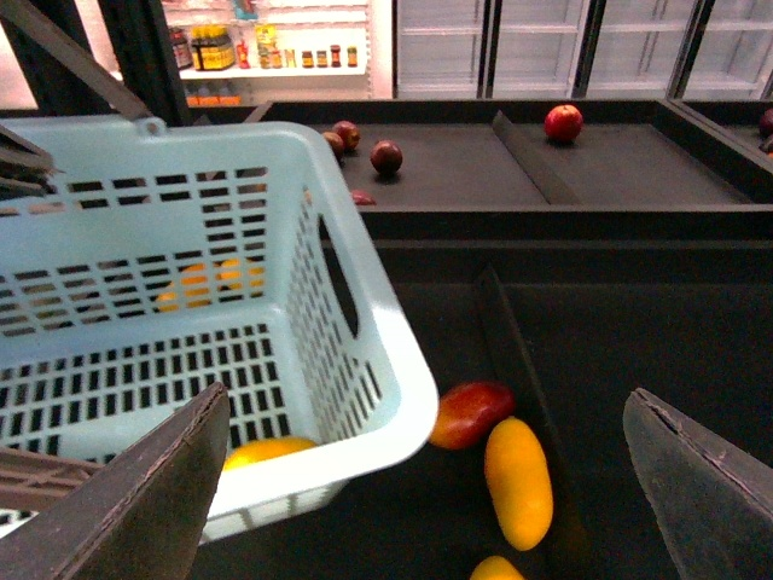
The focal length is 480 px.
| the smaller yellow oval fruit at (256, 447) left-right relation to gripper | left |
| in-hand camera vertical offset from the gripper axis to the smaller yellow oval fruit at (256, 447) | down by 0.214 metres |
| end effector tip to the basket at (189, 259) distance | 0.399 metres |
